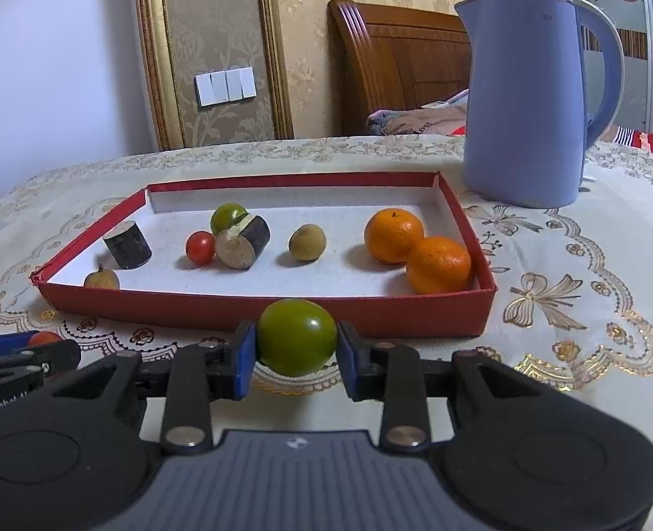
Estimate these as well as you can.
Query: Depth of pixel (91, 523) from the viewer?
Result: 3.4 cm.
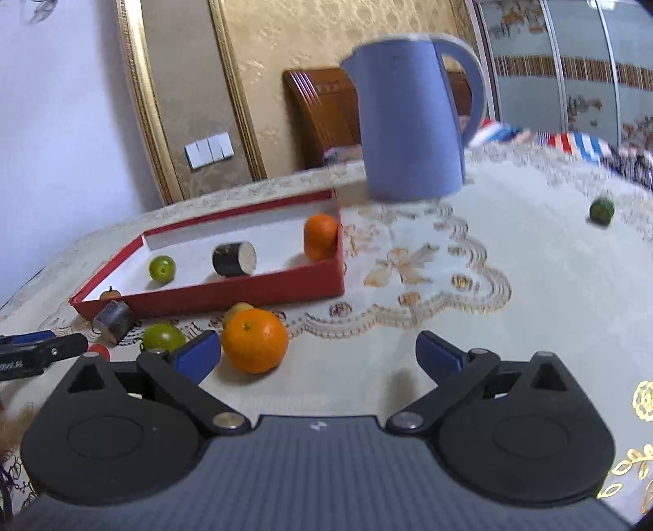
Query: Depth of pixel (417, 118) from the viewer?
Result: 35.5 cm.
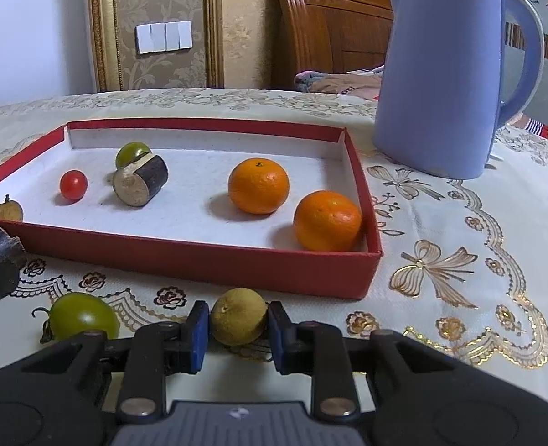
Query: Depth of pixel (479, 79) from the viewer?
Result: 28.6 cm.
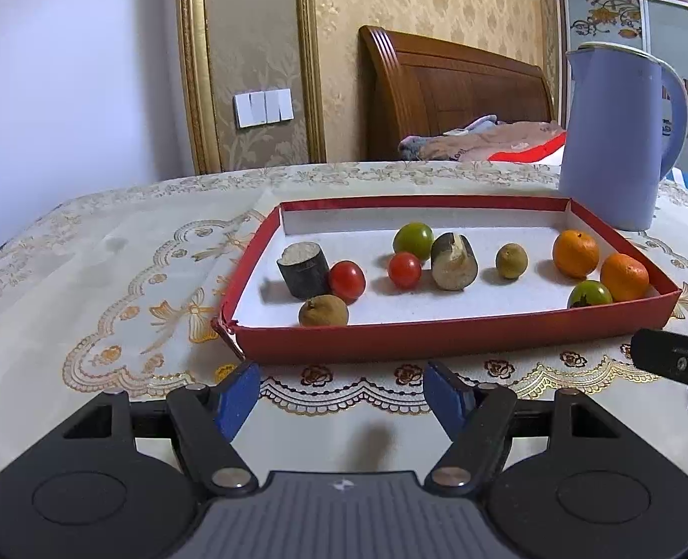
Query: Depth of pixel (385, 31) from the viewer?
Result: 110.7 cm.
